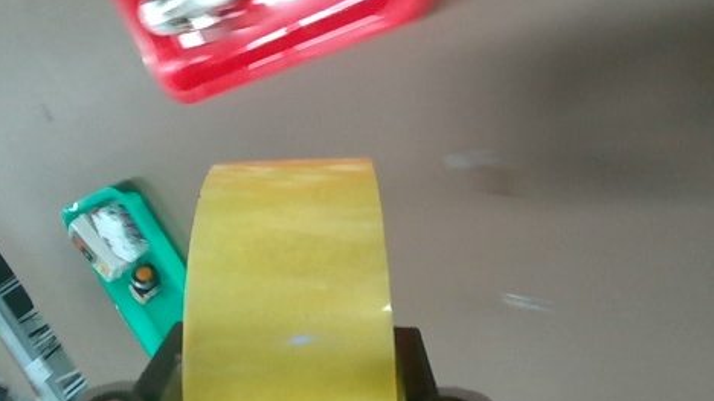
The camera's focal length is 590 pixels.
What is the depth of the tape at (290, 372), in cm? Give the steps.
True size ≈ 4.8 cm
Edges: (184, 338), (390, 331)
Apparent size = sqrt((390 - 184)^2 + (338 - 331)^2) = 206 px
Distance = focal length * true size / apparent size = 590 * 4.8 / 206 = 13.7 cm
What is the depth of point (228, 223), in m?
0.16
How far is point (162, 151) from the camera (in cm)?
70.7
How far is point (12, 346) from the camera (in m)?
1.97
